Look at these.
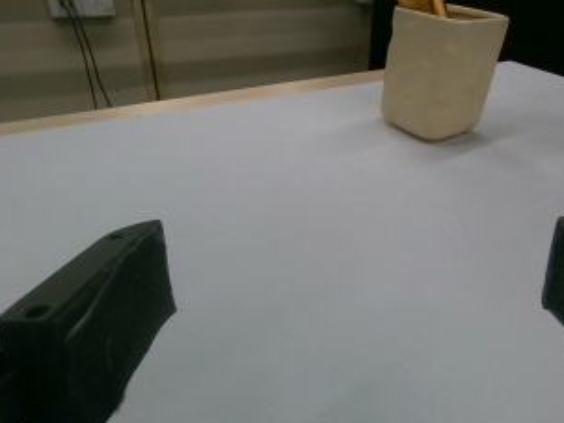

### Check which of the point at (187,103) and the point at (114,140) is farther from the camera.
point at (187,103)

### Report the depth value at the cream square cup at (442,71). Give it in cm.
33.1

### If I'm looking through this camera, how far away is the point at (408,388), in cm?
17.1

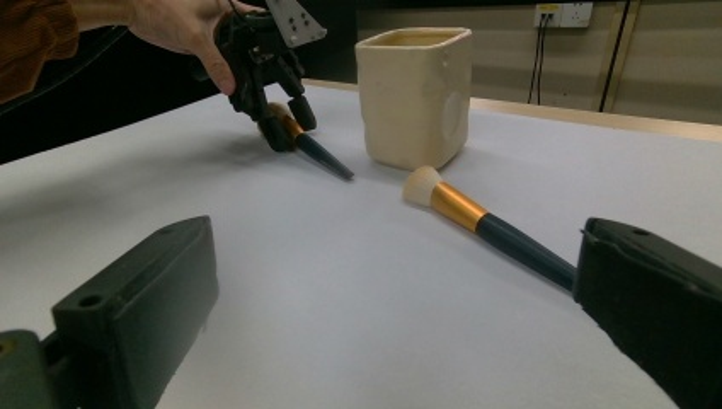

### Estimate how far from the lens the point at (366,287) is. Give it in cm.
22.5

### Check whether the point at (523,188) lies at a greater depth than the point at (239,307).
Yes.

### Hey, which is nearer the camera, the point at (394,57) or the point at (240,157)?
point at (394,57)

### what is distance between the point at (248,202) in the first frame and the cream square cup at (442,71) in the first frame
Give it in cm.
20.0

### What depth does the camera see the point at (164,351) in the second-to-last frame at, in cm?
18.8

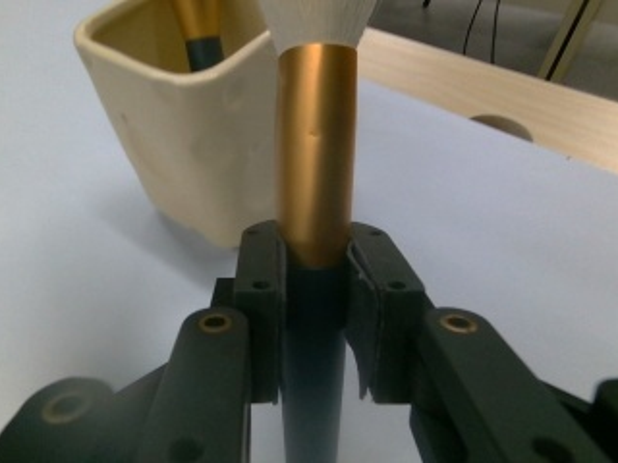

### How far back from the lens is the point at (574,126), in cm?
31.3

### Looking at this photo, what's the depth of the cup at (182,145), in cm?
16.2

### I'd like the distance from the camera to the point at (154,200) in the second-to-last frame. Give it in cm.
35.0

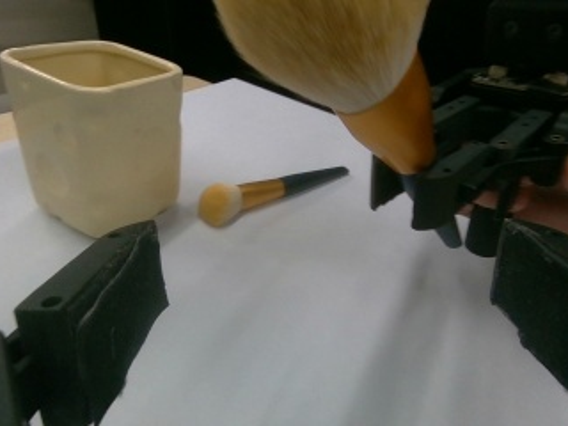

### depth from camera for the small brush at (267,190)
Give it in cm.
32.4

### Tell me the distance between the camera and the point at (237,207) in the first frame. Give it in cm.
28.3

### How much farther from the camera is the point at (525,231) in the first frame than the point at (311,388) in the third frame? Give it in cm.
17.4

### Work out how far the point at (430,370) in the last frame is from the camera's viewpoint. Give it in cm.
22.6

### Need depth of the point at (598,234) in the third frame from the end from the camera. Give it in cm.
8.3

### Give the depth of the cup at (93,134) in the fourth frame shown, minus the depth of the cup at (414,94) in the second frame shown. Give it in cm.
-8.0

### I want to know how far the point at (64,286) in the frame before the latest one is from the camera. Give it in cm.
21.5

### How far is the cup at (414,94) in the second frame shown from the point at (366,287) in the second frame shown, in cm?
15.7

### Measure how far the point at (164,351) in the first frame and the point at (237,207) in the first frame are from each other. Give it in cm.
11.8

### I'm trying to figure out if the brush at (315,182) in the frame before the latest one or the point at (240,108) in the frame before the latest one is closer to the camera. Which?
brush at (315,182) in the frame before the latest one

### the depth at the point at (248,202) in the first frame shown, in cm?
28.9

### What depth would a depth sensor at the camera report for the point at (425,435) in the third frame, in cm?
7.0

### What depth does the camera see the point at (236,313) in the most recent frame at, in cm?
23.6

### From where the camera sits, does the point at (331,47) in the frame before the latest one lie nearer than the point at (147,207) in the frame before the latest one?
Yes.

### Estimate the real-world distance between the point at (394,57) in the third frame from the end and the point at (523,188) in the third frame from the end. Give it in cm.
14.6

